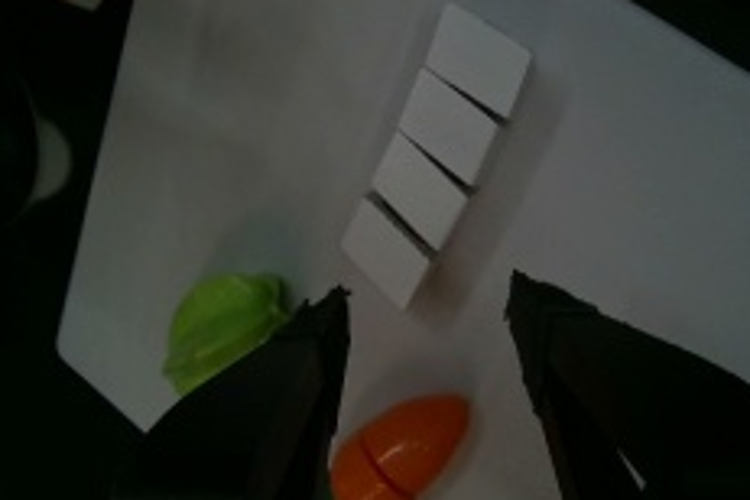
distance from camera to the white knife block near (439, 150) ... 20.4 centimeters.
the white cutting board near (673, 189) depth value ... 21.5 centimeters.
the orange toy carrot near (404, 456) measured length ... 7.3 centimeters.
